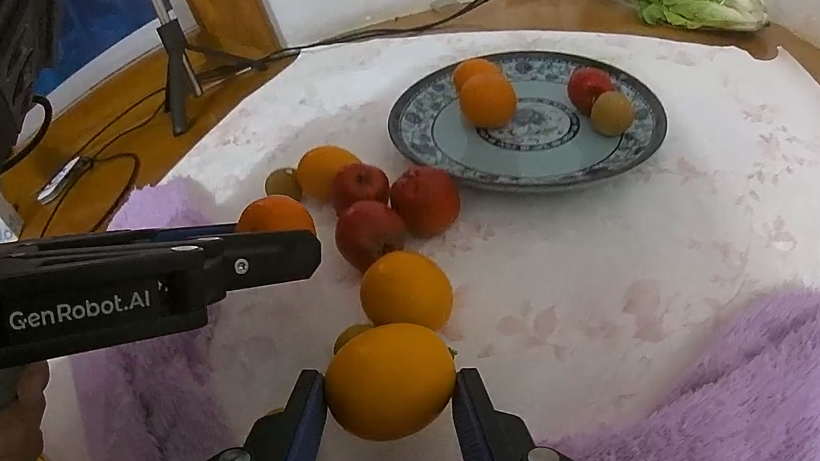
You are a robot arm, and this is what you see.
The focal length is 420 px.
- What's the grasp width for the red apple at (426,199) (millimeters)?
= 29
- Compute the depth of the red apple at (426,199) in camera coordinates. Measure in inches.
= 7.2
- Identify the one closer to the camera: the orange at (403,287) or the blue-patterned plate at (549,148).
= orange
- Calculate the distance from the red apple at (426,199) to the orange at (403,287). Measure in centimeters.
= 5.0
